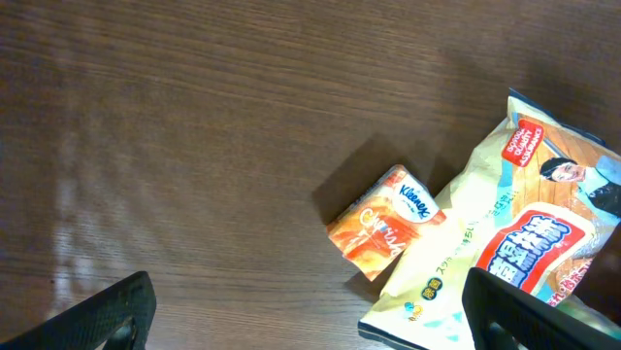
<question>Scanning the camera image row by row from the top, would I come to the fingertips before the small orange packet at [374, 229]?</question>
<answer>no</answer>
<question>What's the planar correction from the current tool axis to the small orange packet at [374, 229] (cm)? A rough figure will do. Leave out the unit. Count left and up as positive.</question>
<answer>-5, -6</answer>
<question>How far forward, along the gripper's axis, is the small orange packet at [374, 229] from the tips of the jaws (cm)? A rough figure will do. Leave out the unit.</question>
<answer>12</answer>
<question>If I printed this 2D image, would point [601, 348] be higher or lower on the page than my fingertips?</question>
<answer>lower</answer>
